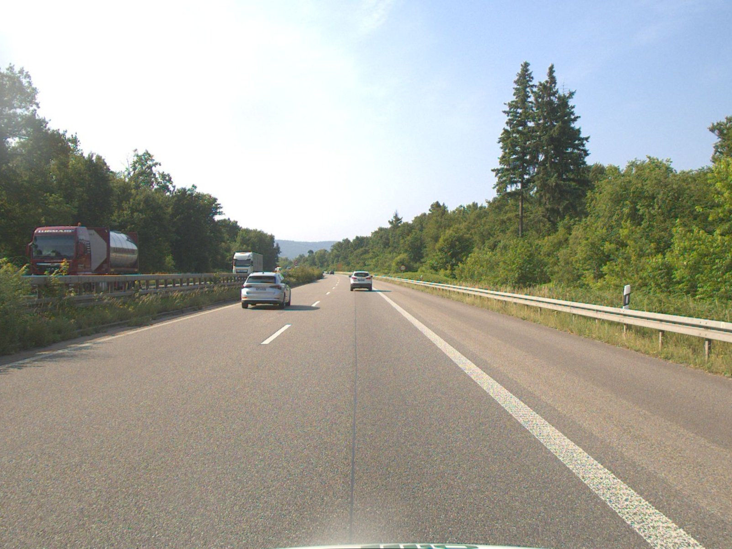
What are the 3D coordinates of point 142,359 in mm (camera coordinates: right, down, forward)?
(-3936, 1434, 13131)

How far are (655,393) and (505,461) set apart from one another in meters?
4.42

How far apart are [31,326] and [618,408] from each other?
457 inches

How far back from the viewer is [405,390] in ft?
32.4

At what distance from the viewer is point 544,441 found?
693cm

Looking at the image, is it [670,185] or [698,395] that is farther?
[670,185]

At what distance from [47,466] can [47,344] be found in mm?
10150

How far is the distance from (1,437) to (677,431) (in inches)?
259

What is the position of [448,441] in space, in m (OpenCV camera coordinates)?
(0.77, 1.48, 6.87)

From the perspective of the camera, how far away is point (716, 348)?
14353 millimetres

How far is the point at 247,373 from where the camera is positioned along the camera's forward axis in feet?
37.4

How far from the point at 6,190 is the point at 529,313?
59.1m

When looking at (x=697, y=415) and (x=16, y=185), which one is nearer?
(x=697, y=415)

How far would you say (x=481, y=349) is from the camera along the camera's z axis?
1541cm

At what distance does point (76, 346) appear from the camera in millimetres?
15846

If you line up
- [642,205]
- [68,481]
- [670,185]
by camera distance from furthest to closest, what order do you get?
[642,205] → [670,185] → [68,481]

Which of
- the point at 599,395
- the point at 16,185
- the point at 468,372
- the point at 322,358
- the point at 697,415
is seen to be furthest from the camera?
the point at 16,185

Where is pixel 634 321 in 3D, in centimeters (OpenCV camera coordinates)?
(592, 98, 1615)

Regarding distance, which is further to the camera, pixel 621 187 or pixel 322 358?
pixel 621 187

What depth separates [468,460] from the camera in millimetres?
6237

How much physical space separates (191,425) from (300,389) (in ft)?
8.51

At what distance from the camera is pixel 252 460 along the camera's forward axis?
6182mm

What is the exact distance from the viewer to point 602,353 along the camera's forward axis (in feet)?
48.0
